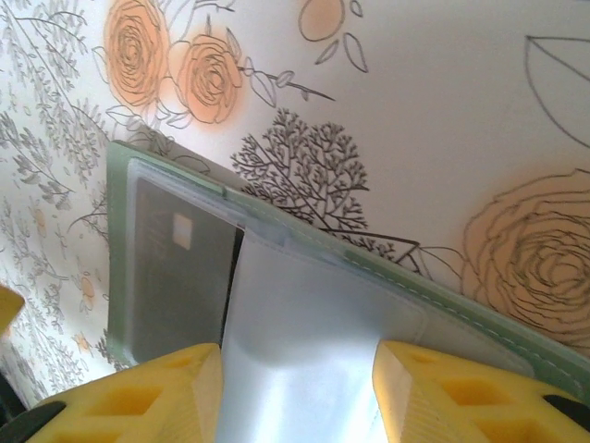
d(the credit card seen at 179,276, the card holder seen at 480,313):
10 cm
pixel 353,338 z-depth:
10 cm
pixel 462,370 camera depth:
7 cm
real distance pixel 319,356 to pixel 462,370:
4 cm
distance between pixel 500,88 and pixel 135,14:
12 cm
